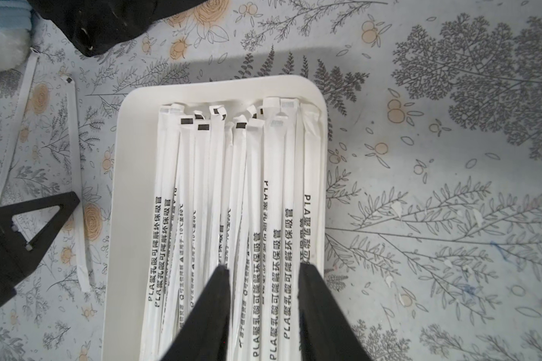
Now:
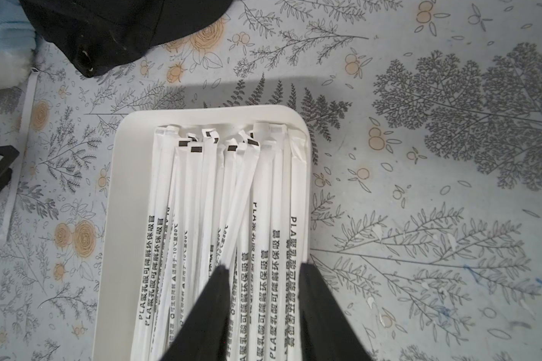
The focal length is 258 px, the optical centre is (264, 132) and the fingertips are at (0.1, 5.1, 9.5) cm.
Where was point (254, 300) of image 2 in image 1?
[267, 281]
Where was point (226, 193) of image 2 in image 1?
[236, 172]
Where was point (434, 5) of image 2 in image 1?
out of view
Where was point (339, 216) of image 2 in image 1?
[356, 194]
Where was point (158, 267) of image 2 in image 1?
[167, 249]
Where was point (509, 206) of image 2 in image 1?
out of view
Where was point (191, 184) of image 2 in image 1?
[198, 163]
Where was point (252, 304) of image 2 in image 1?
[264, 285]
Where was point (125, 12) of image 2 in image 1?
out of view
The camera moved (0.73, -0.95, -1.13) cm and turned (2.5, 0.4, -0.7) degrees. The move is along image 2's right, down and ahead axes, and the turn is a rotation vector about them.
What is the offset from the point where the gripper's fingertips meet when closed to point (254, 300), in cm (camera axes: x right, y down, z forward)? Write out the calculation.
In image 1: (267, 281)
Lens distortion: small
Without the rotation = (267, 281) rotated by (-2.5, -0.4, 0.7) degrees = (263, 296)
Disparity in x = 263 - 254 = 9 px, too small to triangulate
Depth by eye ≈ 21.1 cm
Right of the camera ≈ -0.8 cm
Down from the camera ≈ 12.9 cm
From the fingertips = (right, down, depth) - fingertips = (-0.8, 12.9, 21.1) - (0.1, 5.1, 9.5) = (-0.9, 7.8, 11.6) cm
Between the fingers? no
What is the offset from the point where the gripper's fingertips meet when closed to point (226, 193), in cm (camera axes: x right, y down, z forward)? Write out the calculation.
In image 1: (236, 172)
Lens distortion: small, but non-square pixels can throw off triangulation
Depth by eye ≈ 23.2 cm
Right of the camera ≈ -3.4 cm
Down from the camera ≈ 5.1 cm
From the fingertips = (right, down, depth) - fingertips = (-3.4, 5.1, 23.2) - (0.1, 5.1, 9.5) = (-3.5, 0.0, 13.7) cm
Between the fingers? no
